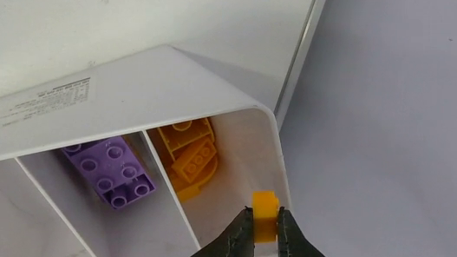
- How far does the hand have to reach forward to get level with the purple lego?
- 5.3 centimetres.
- Would a move to the left bring the gripper in line with the purple lego? (yes/no)
- Yes.
